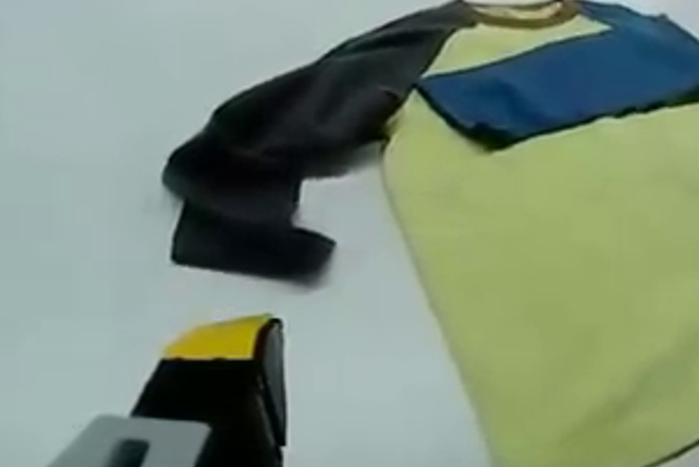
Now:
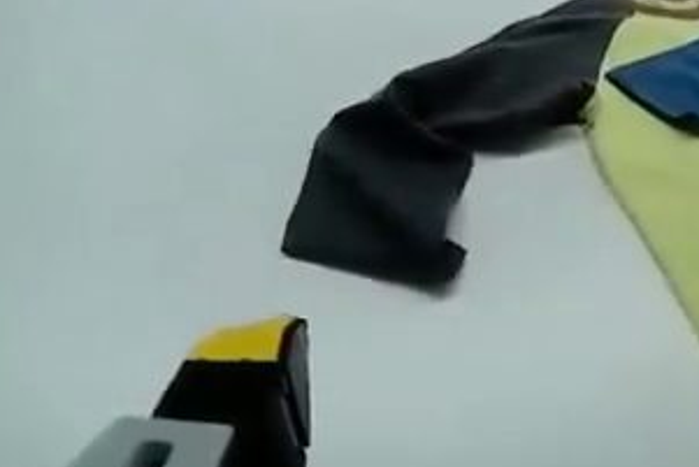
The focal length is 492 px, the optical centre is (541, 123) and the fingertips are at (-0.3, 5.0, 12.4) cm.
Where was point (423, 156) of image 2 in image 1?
[252, 176]
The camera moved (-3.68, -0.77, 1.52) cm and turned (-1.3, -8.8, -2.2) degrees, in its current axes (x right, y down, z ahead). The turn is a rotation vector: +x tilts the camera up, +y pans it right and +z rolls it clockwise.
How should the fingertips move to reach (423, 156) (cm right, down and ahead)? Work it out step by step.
Same point in image 1: (252, 176)
Lens distortion: too large to triangulate
Estimated depth ≈ 27.4 cm
Right of the camera = (x − centre x) × depth / focal length = (423 − 541) × 27.4 / 492 = -6.6 cm
Down from the camera = (y − centre y) × depth / focal length = (156 − 123) × 27.4 / 492 = 1.8 cm
From the fingertips = (right, down, depth) − fingertips = (-6.6, 1.8, 27.4) − (-0.3, 5.0, 12.4) = (-6.3, -3.2, 15.0) cm
Is that point where the fingertips would close? no
